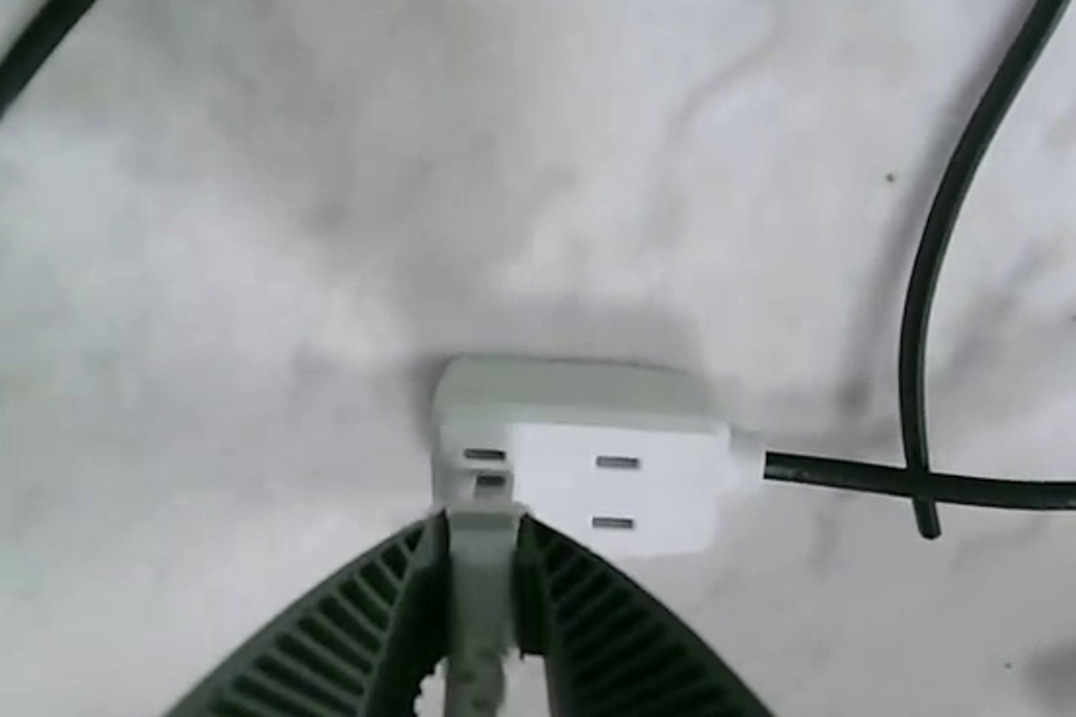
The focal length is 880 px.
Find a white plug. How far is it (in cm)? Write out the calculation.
Location: (616, 452)
Edge pixels: (436, 448), (761, 470)
Apparent span = √((761 - 436)² + (470 - 448)²) = 326 px
True span ≈ 5.9 cm
Distance from the camera = focal length · true span / apparent span = 880 · 5.9 / 326 = 15.9 cm
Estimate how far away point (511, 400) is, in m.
0.154
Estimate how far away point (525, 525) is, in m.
0.128
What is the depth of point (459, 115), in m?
0.136
